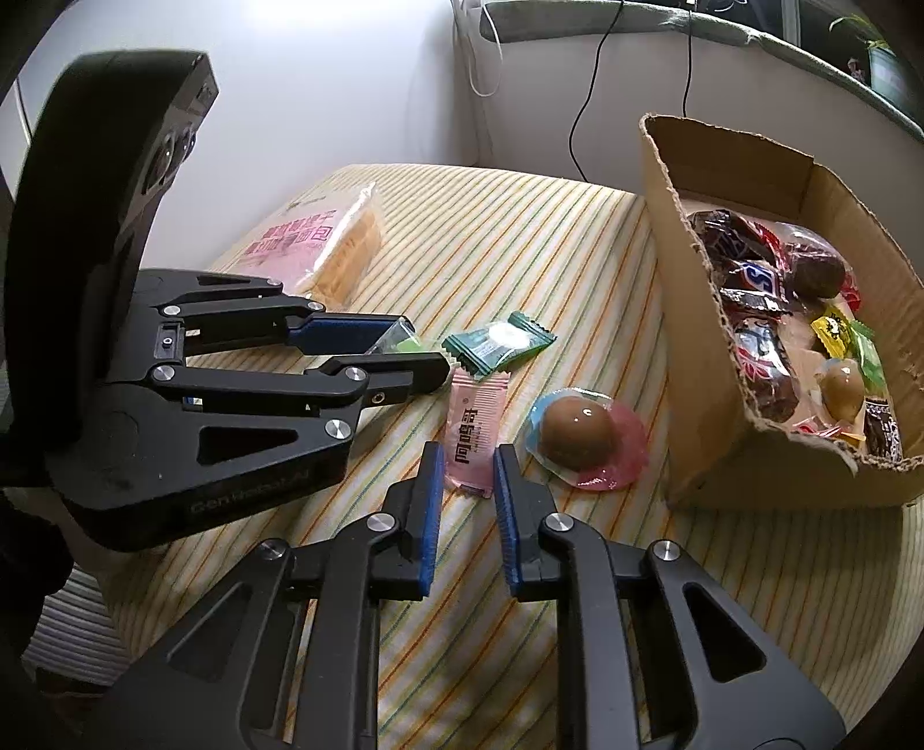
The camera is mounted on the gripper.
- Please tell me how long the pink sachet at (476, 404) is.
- 0.041 m
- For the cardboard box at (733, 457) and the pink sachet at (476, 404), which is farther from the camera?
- the pink sachet
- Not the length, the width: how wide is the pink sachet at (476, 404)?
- 0.020 m
